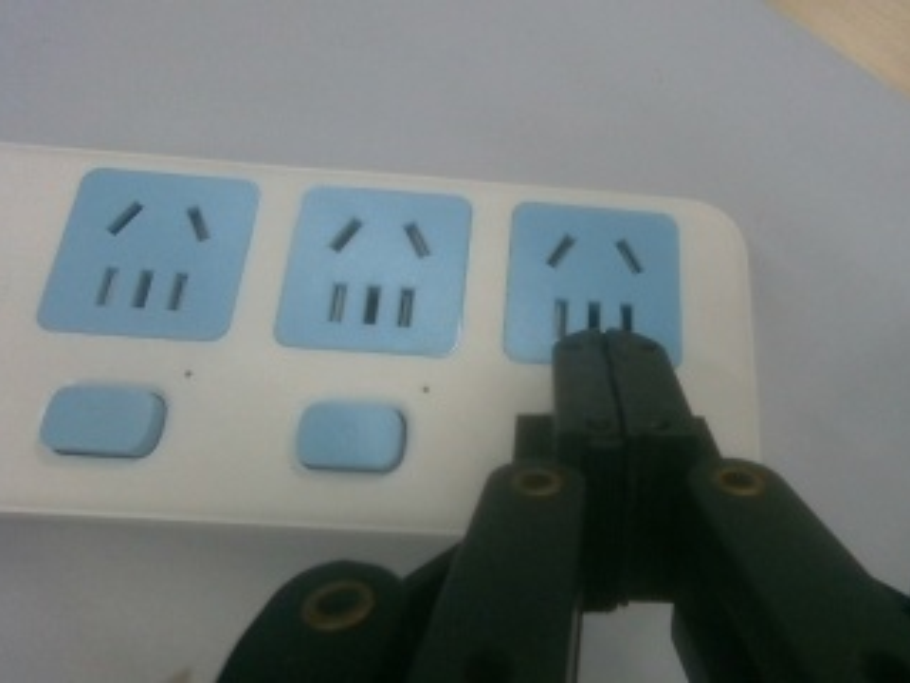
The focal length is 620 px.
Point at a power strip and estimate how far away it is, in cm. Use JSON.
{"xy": [248, 337], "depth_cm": 11.2}
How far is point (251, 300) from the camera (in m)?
0.115
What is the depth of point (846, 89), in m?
0.183
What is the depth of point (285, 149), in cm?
16.1
